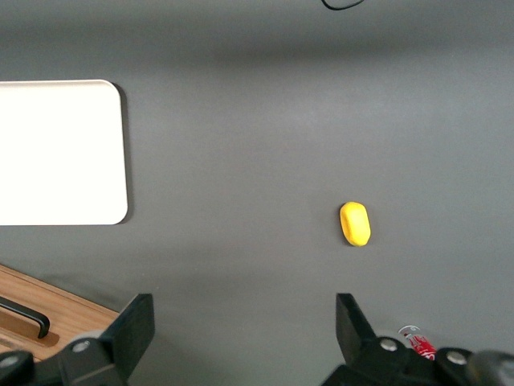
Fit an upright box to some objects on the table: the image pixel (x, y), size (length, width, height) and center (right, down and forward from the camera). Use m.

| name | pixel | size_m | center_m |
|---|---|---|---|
| yellow computer mouse | [354, 221] | [0.078, 0.047, 0.042] | [0.177, 0.054, 0.565] |

